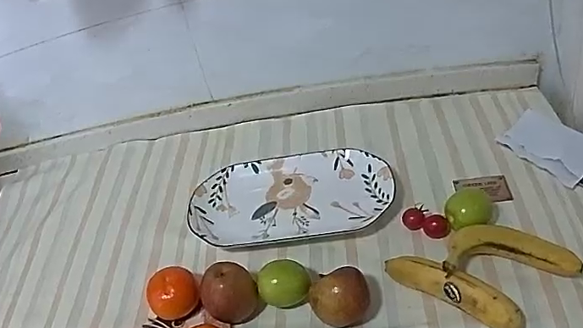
To reach the curved banana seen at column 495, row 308 from the image centre, should the gripper move towards or away from the image's left edge?
away from
If a list named the oval plate seen at column 316, row 194 as the compact one and the brownish fruit seen at column 227, row 286 as the bulky one, would the list contain an error?
yes
Should I tell a person facing the camera to turn to their right from the green fruit seen at column 283, row 281 to find the curved banana?
no
